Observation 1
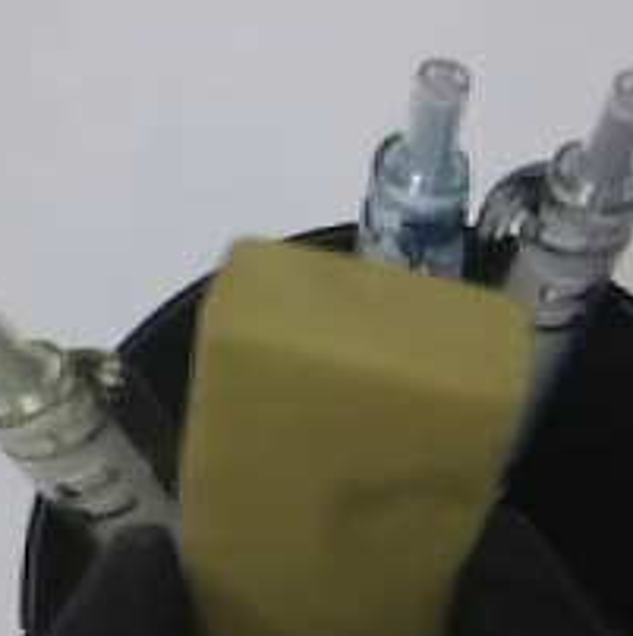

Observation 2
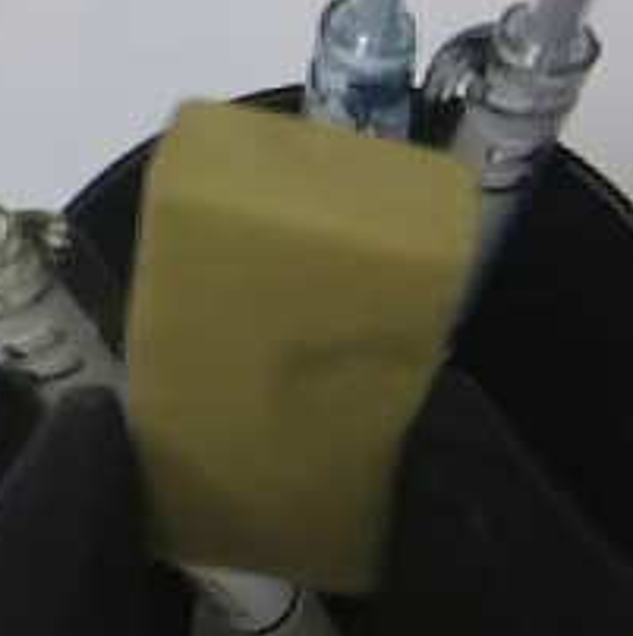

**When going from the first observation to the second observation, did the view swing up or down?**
down

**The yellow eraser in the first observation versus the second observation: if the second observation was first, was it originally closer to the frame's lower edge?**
no

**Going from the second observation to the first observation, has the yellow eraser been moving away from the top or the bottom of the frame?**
the top

